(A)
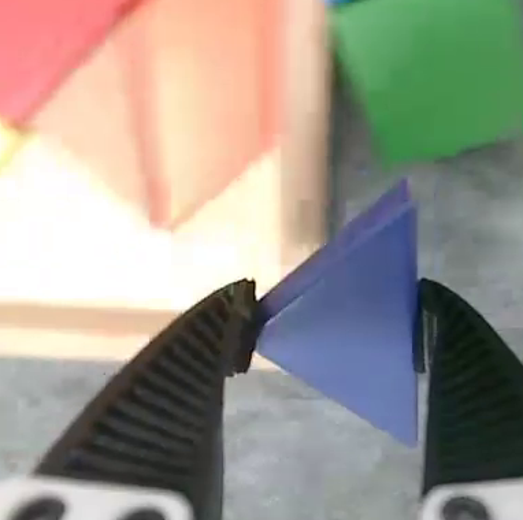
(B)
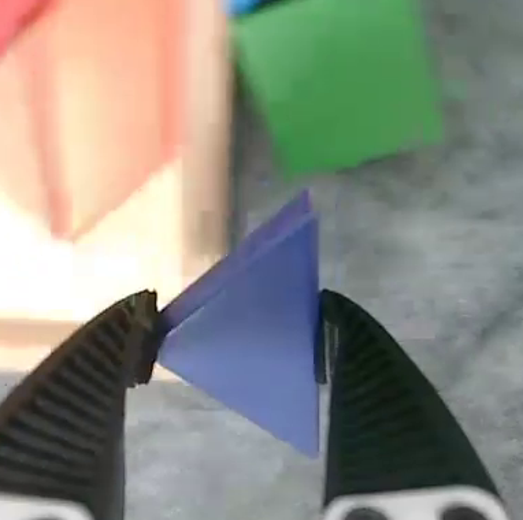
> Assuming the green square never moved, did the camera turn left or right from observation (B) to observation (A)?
Left
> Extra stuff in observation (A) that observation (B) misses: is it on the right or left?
Left
